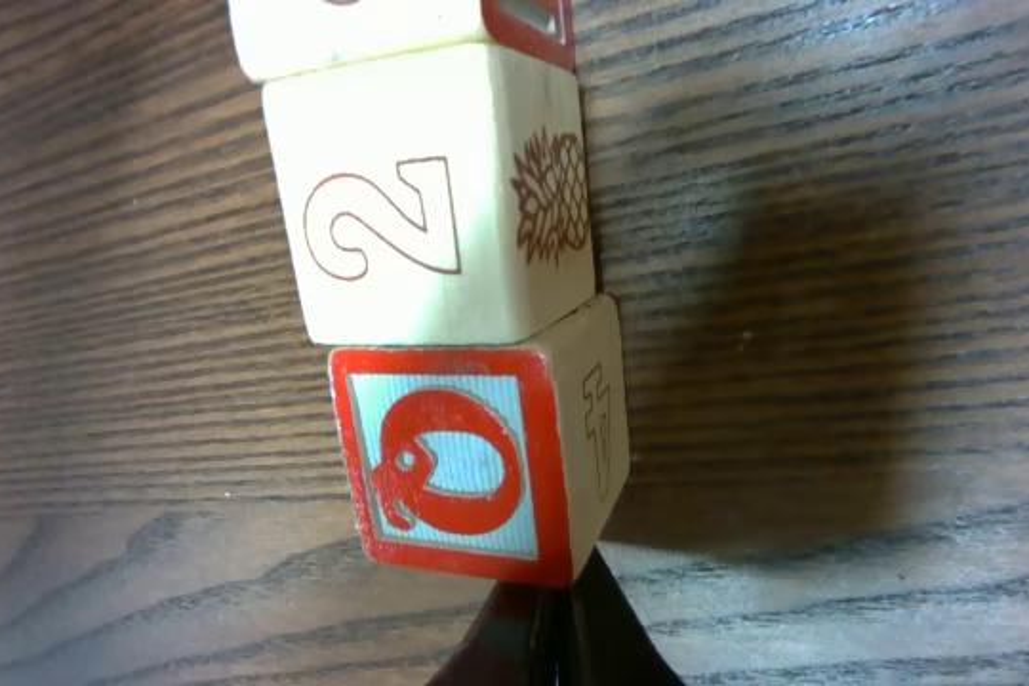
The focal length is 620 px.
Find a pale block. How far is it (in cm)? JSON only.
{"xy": [300, 37], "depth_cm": 6.4}
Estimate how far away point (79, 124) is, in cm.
11.9
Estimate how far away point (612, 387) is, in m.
0.090
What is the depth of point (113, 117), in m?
0.115
